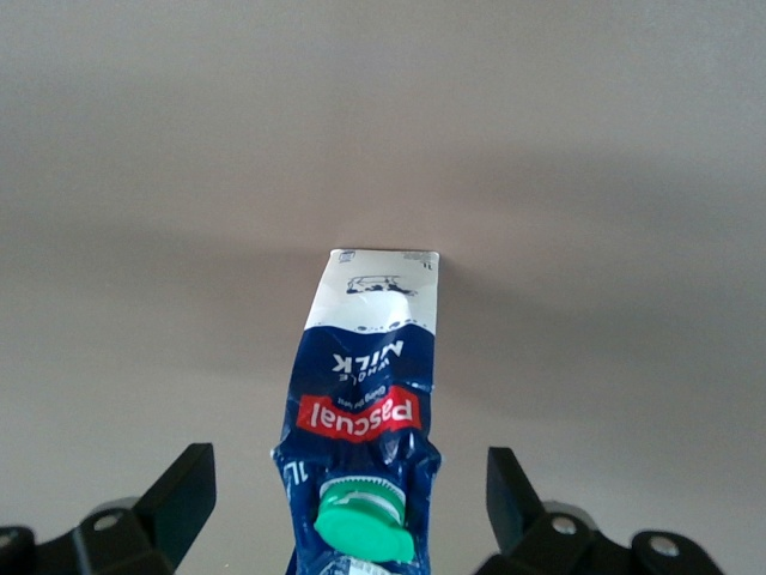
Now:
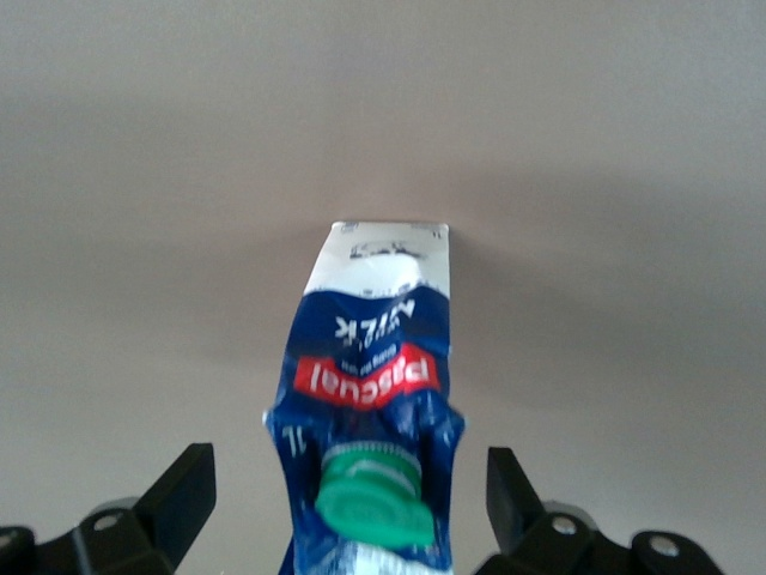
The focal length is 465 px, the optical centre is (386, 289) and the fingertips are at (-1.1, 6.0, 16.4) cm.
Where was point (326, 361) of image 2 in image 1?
[324, 399]
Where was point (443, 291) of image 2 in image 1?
[429, 328]
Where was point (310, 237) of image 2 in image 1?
[310, 260]
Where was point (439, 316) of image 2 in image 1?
[425, 355]
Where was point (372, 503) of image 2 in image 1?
[362, 527]
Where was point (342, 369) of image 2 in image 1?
[338, 405]
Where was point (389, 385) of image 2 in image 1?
[378, 422]
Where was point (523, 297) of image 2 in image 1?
[508, 318]
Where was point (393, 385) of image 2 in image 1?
[381, 422]
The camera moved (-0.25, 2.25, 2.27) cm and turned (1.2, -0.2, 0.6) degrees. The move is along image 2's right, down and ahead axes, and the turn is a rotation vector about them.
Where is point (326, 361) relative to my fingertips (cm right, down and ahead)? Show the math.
Same point in image 1: (324, 399)
Lens distortion: small
Without the rotation = (324, 399) rotated by (-1.2, 0.2, -0.6) degrees = (327, 410)
Shift in y = 410 - 361 = 49 px
Pixels from centre = 410 - 289 = 121 px
Depth = (focal length * move down - pixels from centre * move ahead) / shift = (465 * 2.25 - 121 * 2.27) / 49 = (1046.25 - 274.67) / 49 = 771.58 / 49 = 15.7 cm
Right of the camera = (x - centre x) * depth / focal length = (326 - 386) * 15.7 / 465 = -2.0 cm
Down from the camera = (y - centre y) * depth / focal length = (361 - 289) * 15.7 / 465 = 2.4 cm
Offset = (right, down, depth) - fingertips = (-2.0, 2.4, 15.7) - (-1.1, 6.0, 16.4) = (-0.9, -3.6, -0.7) cm
Is that point where the fingertips would close? no
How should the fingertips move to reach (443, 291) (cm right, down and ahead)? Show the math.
Same point in image 1: (429, 328)
Lens distortion: small
Without the rotation = (429, 328) rotated by (-1.2, 0.2, -0.6) degrees = (431, 337)
Shift in y = 337 - 291 = 46 px
Pixels from centre = 337 - 289 = 48 px
Depth = (focal length * move down - pixels from centre * move ahead) / shift = (465 * 2.25 - 48 * 2.27) / 46 = (1046.25 - 108.96) / 46 = 937.29 / 46 = 20.4 cm
Right of the camera = (x - centre x) * depth / focal length = (443 - 386) * 20.4 / 465 = 2.5 cm
Down from the camera = (y - centre y) * depth / focal length = (291 - 289) * 20.4 / 465 = 0.1 cm
Offset = (right, down, depth) - fingertips = (2.5, 0.1, 20.4) - (-1.1, 6.0, 16.4) = (3.6, -5.9, 4.0) cm
Is that point where the fingertips would close? no
